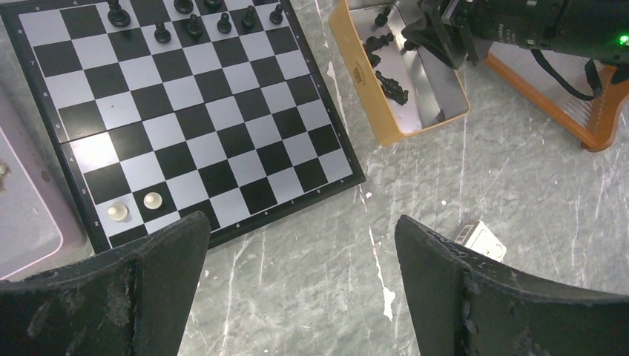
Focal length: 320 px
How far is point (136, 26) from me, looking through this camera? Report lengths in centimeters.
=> about 32.7 centimetres
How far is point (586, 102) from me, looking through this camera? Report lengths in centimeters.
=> about 55.2 centimetres
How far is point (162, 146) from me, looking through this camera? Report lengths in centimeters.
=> about 31.6 centimetres
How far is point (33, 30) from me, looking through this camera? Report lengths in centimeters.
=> about 29.8 centimetres
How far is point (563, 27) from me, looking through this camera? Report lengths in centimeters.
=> about 22.5 centimetres
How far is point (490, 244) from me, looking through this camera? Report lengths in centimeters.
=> about 40.0 centimetres
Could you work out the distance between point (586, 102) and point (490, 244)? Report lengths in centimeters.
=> about 36.5 centimetres
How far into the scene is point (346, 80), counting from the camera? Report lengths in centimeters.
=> about 41.4 centimetres
